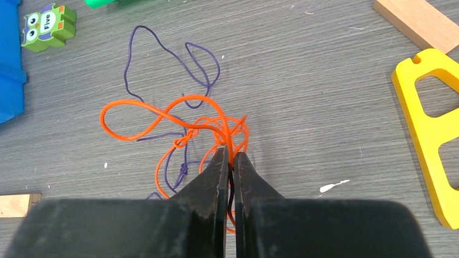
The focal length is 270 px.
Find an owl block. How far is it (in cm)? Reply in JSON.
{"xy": [49, 29], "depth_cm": 33.7}
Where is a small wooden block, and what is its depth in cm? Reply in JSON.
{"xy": [415, 18], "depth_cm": 22.0}
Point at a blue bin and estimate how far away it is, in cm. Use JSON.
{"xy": [0, 78], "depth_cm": 32.3}
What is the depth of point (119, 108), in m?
0.303
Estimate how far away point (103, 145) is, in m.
0.298
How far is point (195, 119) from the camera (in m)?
0.273
